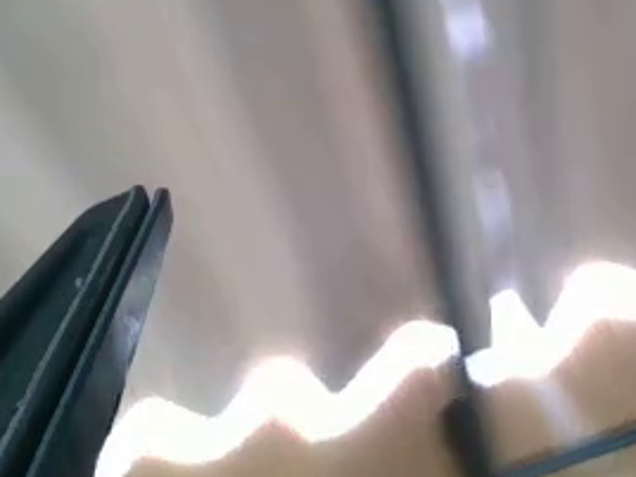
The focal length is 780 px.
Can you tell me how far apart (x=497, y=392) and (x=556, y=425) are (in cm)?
8.5

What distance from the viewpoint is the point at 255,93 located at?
0.66 meters

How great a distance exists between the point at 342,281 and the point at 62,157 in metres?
0.32

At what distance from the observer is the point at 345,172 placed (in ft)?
2.45

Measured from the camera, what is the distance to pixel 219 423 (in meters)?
0.95

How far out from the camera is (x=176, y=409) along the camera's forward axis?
911mm

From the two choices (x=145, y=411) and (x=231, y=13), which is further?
(x=145, y=411)

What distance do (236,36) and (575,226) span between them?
446mm

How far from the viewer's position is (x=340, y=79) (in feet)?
2.23

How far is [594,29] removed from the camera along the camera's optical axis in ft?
2.24

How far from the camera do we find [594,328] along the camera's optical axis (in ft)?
3.21

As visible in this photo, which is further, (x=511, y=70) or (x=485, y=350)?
(x=485, y=350)

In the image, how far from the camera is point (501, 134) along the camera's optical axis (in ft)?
2.39

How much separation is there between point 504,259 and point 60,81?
19.06 inches

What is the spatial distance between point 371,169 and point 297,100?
11.6cm

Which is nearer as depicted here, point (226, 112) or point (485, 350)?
point (226, 112)

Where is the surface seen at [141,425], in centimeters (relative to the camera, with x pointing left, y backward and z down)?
(20.8, -94.2, 22.4)

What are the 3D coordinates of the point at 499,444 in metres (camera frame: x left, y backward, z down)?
(-0.220, -0.910, 0.249)

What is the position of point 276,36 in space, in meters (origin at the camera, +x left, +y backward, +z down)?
(0.032, -0.637, -0.166)

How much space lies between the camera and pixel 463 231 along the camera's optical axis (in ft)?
2.65

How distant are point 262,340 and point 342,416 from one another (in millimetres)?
165
